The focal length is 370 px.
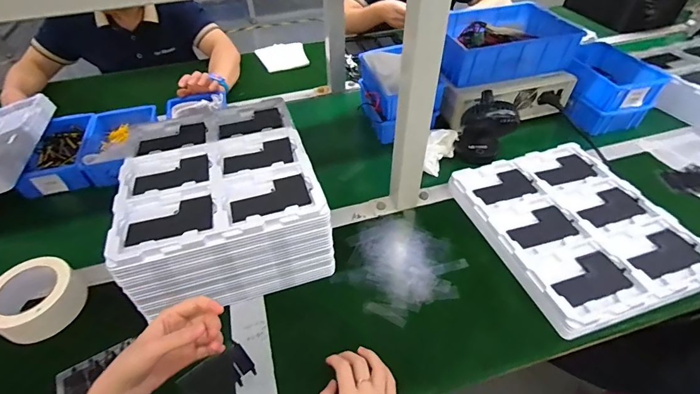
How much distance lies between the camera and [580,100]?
81.5 cm

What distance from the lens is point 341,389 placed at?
16.95 inches

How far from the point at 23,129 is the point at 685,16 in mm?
1860

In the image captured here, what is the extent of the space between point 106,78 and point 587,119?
4.344 feet

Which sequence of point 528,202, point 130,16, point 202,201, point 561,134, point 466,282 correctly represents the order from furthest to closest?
point 130,16 > point 561,134 > point 528,202 > point 466,282 > point 202,201

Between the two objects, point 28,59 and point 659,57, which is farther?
point 28,59

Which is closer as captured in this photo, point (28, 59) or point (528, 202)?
point (528, 202)

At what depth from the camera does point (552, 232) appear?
59.5 centimetres

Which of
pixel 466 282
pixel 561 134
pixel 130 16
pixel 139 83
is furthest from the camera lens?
pixel 139 83

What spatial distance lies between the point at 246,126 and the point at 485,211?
43.4 centimetres

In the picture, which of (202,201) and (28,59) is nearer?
(202,201)

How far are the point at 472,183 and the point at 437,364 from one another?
32.0cm

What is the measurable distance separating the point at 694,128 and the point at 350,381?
0.882 m

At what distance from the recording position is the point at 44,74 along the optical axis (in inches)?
43.16

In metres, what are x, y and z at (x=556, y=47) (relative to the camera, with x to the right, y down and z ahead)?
(0.422, -0.305, 0.772)

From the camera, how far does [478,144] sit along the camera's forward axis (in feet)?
2.507

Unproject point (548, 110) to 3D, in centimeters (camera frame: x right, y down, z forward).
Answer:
(44.3, -19.2, 84.2)

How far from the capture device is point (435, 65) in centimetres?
48.7

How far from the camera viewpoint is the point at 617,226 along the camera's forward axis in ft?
1.977

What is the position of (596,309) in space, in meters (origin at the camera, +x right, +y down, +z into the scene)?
(0.323, 0.147, 0.498)

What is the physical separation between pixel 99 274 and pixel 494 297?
2.070 ft

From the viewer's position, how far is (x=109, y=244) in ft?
1.475

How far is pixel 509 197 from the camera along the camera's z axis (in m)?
0.648
